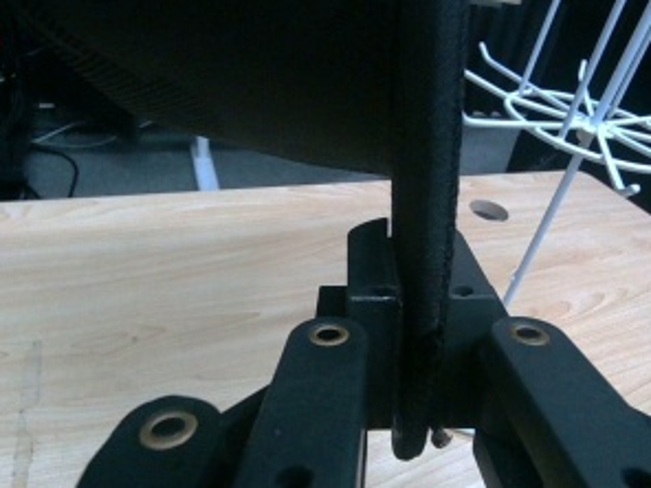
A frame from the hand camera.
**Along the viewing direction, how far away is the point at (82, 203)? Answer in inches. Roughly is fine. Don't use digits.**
Nineteen inches

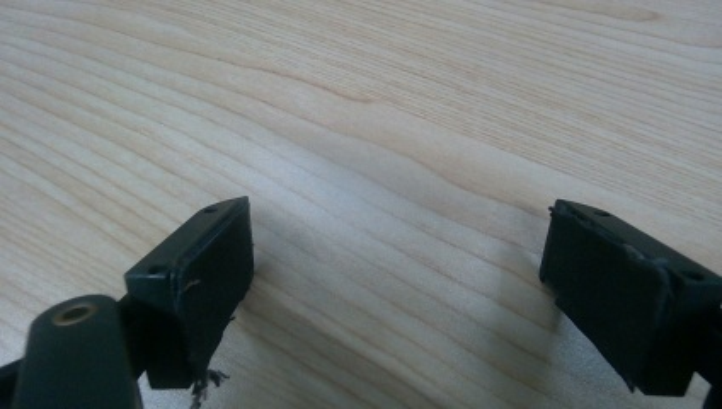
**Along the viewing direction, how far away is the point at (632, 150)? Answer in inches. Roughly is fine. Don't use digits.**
Five inches

